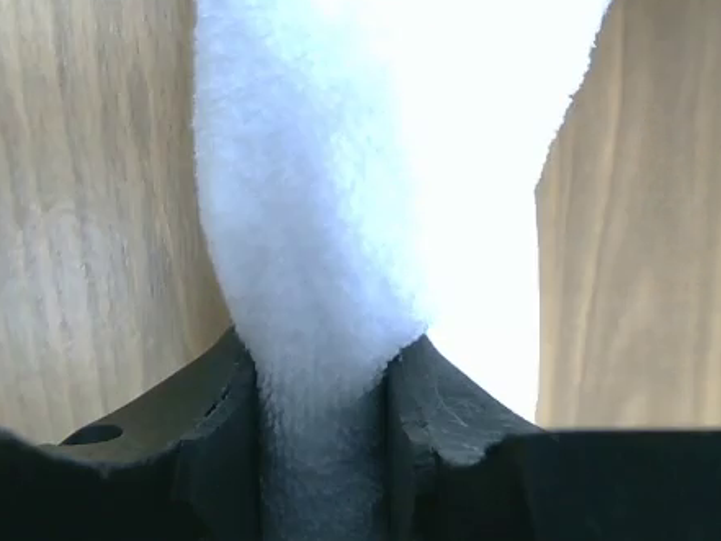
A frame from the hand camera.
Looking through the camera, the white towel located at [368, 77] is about 0.105 m away.
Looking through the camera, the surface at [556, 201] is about 0.177 m away.
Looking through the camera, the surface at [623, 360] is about 0.197 m away.
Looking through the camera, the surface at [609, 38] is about 0.166 m away.
